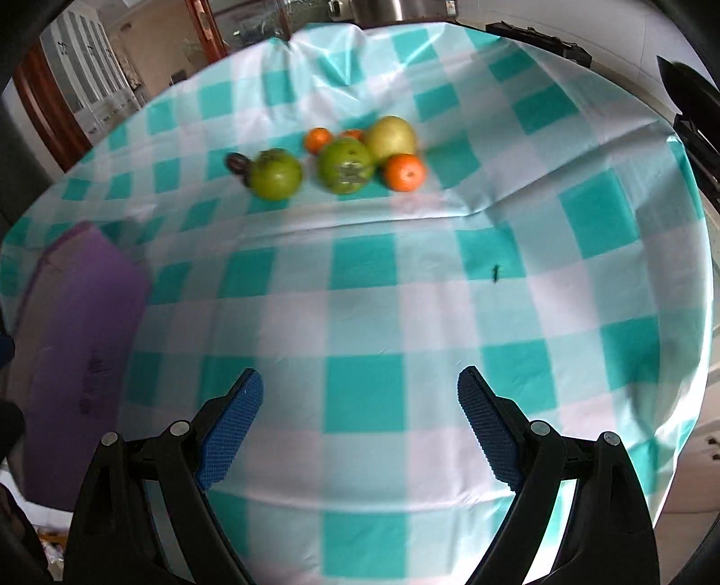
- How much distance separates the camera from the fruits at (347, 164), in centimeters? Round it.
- About 24 centimeters.
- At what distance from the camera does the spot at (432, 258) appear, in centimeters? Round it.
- About 23 centimeters.
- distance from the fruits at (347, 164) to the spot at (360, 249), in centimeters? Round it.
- About 8 centimeters.
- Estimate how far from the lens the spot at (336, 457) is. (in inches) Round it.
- About 6 inches.
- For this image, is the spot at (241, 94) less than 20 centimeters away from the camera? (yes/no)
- No.
